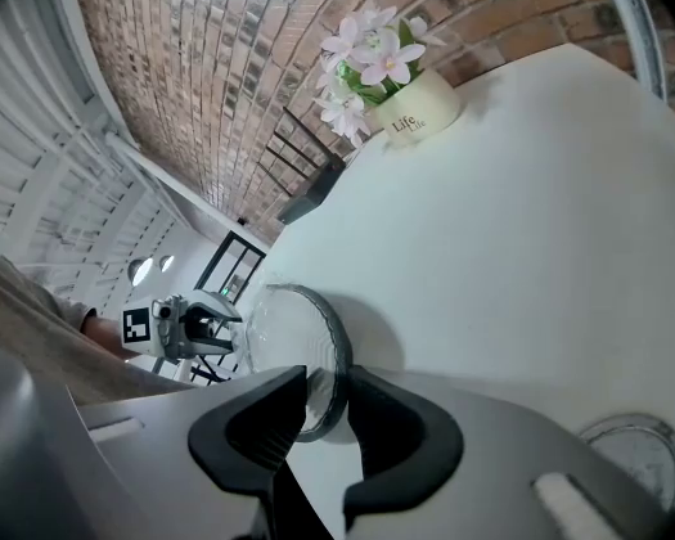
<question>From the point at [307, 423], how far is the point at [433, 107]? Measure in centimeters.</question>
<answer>around 35.7 centimeters</answer>
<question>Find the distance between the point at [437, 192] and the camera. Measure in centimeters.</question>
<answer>around 17.2 centimeters</answer>
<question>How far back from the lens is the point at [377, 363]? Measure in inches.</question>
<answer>around 4.9 inches</answer>
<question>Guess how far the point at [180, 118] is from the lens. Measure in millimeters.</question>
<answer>around 681 millimeters</answer>
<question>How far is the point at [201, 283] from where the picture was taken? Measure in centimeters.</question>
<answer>around 159.6 centimeters</answer>
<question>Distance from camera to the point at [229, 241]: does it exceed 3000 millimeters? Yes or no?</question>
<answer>no</answer>
